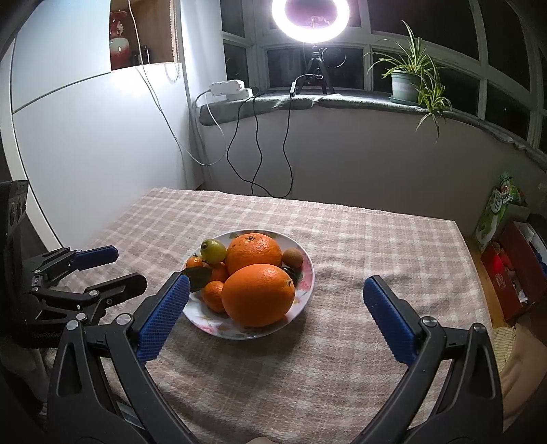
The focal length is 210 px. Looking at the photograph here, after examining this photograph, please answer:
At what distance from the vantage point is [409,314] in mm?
69

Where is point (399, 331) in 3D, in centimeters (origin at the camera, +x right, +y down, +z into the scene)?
(5.1, 4.8, 6.6)

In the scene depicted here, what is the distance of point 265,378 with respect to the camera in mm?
172

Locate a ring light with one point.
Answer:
(310, 17)

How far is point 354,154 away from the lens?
2.012 feet

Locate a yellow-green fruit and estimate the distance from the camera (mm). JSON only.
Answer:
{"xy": [213, 251], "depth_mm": 255}

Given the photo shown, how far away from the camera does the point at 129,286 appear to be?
128 mm

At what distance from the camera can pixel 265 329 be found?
0.195 metres

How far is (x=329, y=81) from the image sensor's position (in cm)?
60.8

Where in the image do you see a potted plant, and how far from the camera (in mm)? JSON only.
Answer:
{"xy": [406, 83], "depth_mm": 464}

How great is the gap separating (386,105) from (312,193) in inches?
15.70

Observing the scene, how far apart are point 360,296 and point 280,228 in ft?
0.619

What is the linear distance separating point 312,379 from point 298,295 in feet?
0.338

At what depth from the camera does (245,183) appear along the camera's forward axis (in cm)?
79.4

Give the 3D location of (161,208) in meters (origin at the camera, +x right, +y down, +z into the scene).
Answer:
(-0.286, -0.019, 0.477)

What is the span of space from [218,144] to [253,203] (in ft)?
1.326

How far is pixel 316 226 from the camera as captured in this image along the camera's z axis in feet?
1.234

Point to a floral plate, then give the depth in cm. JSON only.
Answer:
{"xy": [305, 273], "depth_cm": 25.9}

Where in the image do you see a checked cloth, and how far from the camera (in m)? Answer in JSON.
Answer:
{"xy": [376, 239], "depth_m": 0.334}

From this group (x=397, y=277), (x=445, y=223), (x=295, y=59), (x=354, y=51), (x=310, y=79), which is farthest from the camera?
(x=295, y=59)

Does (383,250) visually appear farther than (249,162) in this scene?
No

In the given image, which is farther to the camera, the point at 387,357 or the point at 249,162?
the point at 249,162
